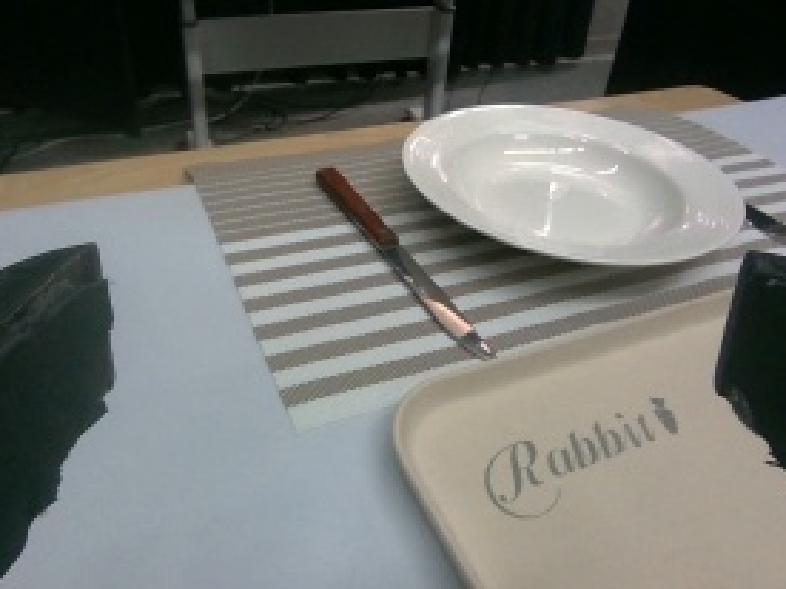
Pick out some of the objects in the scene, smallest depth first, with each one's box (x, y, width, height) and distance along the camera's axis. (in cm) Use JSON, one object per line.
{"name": "knife with wooden handle", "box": [316, 168, 180, 193], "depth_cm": 32.6}
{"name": "white plate", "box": [402, 105, 341, 160], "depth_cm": 43.9}

